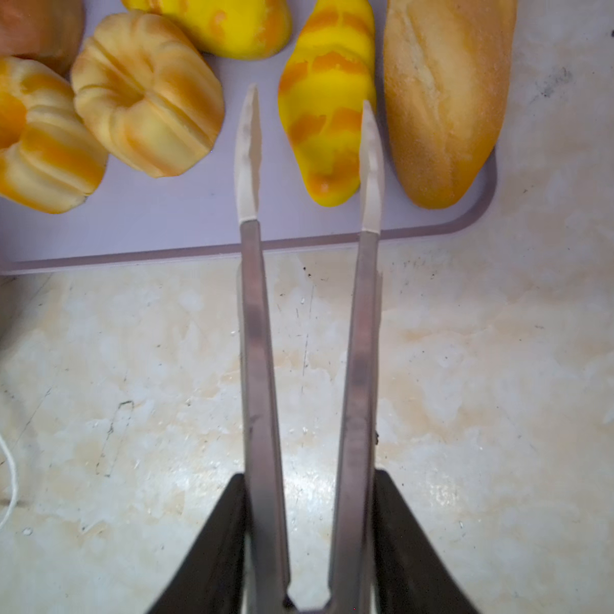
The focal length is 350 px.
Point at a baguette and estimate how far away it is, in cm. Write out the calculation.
Position in the image: (446, 39)
Edge pixels: (386, 104), (505, 104)
Size in pixels = 505 - 386 = 119 px
Actual size ≈ 6.0 cm
Depth = focal length · actual size / size in pixels = 350 · 6.0 / 119 = 17.6 cm
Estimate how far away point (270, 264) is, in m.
0.24
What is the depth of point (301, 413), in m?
0.23
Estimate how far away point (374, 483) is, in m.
0.09
